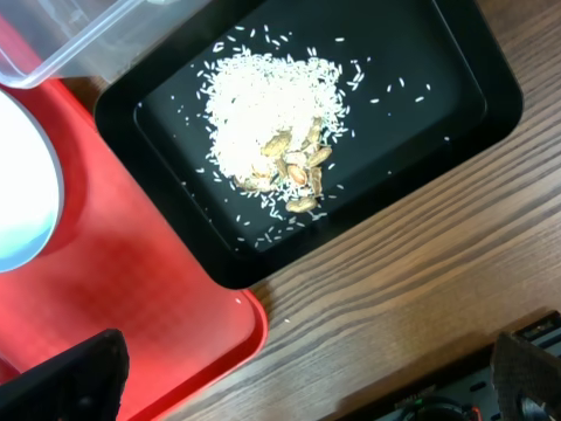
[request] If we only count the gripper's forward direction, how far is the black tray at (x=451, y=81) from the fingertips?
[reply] 23.4 cm more.
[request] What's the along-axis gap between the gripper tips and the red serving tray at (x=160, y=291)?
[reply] 22.8 cm in the pointing direction.
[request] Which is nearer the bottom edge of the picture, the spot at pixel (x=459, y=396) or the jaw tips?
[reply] The spot at pixel (x=459, y=396) is nearer the bottom of the picture than the jaw tips.
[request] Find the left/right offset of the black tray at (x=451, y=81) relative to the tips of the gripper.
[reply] From here, 10.8 cm right.
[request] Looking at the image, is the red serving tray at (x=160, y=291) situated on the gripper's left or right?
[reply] That's left.
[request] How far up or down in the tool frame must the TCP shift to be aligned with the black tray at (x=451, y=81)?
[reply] Move 4.0 cm up.
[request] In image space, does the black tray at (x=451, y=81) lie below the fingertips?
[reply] No.
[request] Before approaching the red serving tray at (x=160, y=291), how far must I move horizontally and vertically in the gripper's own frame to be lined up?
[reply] It's 14.5 cm left and 15.4 cm down.
